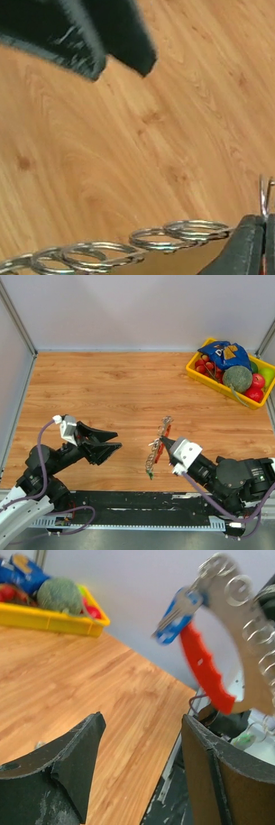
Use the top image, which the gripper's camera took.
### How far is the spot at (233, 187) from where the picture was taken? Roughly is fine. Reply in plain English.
The camera sees the spot at (233, 187) at a depth of 60 cm.

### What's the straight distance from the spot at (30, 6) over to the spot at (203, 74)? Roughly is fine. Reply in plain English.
distance from the spot at (30, 6) to the spot at (203, 74) is roughly 51 cm

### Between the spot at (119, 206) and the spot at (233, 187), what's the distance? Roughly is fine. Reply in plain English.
The real-world distance between the spot at (119, 206) and the spot at (233, 187) is approximately 15 cm.

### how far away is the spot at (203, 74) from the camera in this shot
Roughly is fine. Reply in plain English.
The z-distance from the camera to the spot at (203, 74) is 71 cm.

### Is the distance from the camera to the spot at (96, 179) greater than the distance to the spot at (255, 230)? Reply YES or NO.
YES

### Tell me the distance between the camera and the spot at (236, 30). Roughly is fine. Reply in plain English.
The scene depth at the spot at (236, 30) is 80 cm.

